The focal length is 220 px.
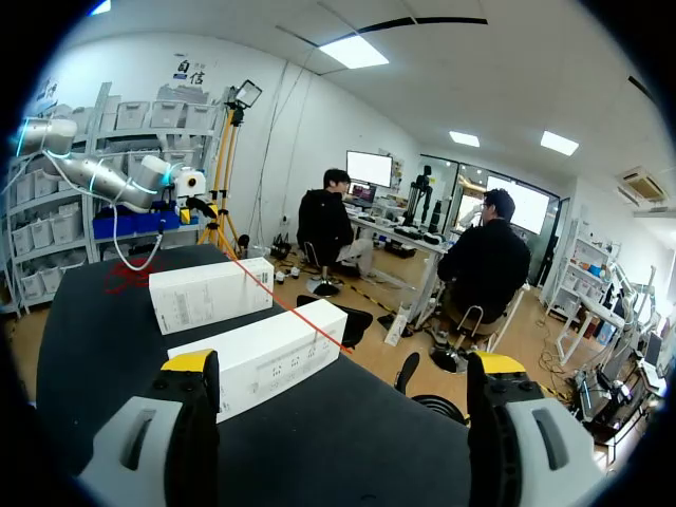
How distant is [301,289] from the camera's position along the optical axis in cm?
218.3

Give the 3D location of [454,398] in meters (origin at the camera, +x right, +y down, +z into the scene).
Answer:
(0.739, 0.934, 1.131)

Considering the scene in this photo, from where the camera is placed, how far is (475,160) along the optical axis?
4.65 meters

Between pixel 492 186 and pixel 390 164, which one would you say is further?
pixel 390 164

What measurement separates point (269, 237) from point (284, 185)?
0.74m

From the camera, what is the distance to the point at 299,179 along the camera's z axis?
9.772 feet

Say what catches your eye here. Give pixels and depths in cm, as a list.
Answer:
- tape [260, 281]: 46.4 cm

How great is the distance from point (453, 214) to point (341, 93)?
4118 mm

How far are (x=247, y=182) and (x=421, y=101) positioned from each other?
2833 millimetres

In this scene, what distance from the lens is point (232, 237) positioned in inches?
98.28

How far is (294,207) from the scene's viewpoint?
3095mm

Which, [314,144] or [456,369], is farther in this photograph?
[314,144]

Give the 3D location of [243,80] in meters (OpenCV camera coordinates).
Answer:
(-1.147, -2.032, 1.740)

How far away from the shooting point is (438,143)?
4614 mm

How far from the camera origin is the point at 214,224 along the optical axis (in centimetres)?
169.7

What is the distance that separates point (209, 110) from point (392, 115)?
3.54 metres

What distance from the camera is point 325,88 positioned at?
258.8 cm

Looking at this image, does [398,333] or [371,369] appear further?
[398,333]
